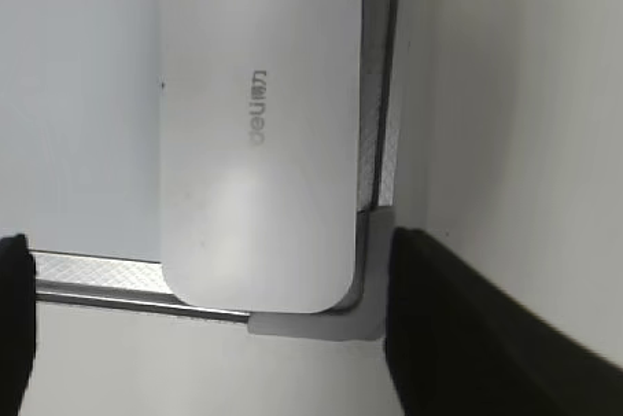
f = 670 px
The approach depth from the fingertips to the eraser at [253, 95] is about 0.107 meters.
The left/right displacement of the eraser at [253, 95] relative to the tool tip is 0.017 meters right.
